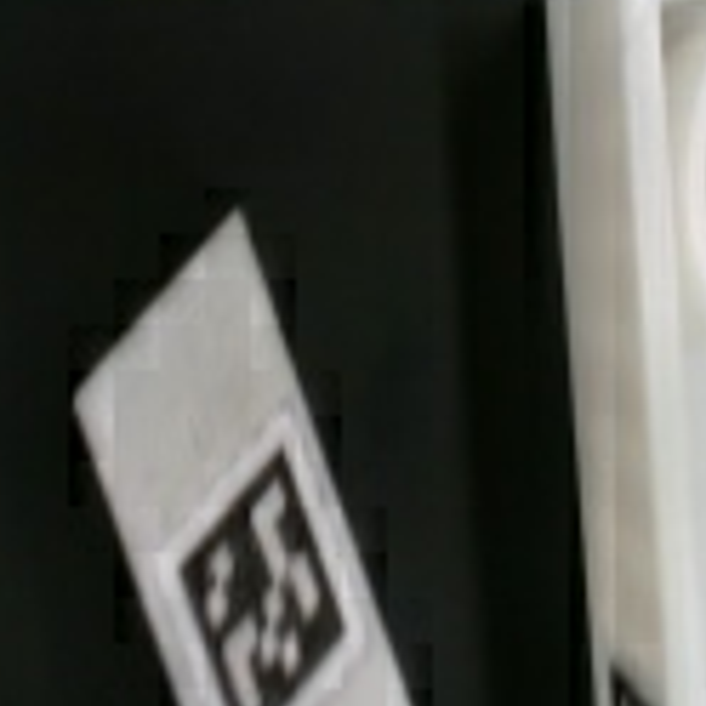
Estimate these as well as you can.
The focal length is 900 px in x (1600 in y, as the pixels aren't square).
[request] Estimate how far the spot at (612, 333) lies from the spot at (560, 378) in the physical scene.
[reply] 1.9 centimetres
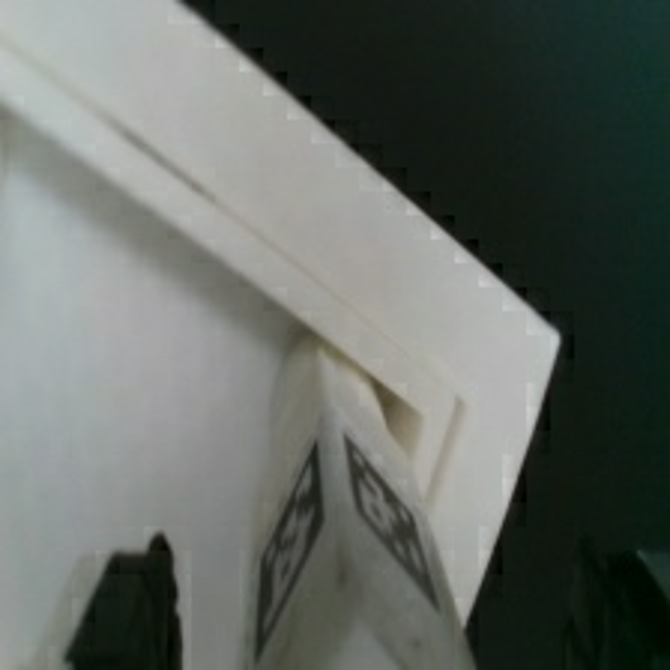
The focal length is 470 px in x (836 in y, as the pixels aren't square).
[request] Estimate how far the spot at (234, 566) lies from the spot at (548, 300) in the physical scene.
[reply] 11.3 centimetres
